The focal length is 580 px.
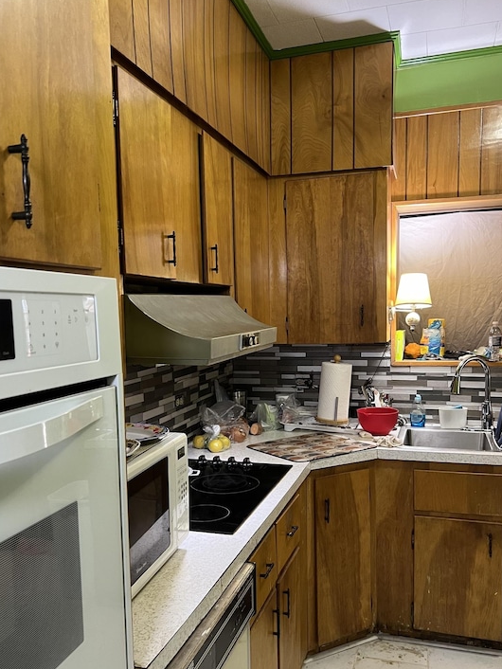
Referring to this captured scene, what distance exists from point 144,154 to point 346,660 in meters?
2.18

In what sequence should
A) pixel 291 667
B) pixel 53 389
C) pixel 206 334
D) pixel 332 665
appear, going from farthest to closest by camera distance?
pixel 332 665, pixel 291 667, pixel 206 334, pixel 53 389

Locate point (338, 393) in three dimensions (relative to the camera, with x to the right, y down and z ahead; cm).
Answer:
(43, 29, 290)

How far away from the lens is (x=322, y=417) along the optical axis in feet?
9.64

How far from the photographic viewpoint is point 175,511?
1.46 m

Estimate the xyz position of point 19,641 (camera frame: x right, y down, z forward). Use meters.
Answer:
(-0.26, 0.35, 0.64)

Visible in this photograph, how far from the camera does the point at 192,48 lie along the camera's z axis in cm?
195

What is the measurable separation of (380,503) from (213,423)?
33.0 inches

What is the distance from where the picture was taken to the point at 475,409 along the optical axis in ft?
9.99

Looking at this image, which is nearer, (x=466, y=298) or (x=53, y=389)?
(x=53, y=389)

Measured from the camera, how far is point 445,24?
2.73m

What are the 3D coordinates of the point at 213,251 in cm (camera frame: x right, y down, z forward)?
(-14, -30, 216)

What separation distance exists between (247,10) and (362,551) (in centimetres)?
235

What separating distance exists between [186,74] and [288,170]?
1090mm

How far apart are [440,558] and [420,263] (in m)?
1.53

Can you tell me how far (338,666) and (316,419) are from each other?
44.3 inches

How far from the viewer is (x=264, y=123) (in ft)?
9.30

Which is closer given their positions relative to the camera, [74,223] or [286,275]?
[74,223]

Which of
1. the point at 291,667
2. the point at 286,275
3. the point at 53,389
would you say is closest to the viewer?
the point at 53,389

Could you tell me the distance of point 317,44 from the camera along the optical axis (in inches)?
112

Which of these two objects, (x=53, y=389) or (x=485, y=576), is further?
(x=485, y=576)

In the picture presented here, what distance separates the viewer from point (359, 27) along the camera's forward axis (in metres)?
2.71

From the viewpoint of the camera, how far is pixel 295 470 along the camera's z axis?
2.20m
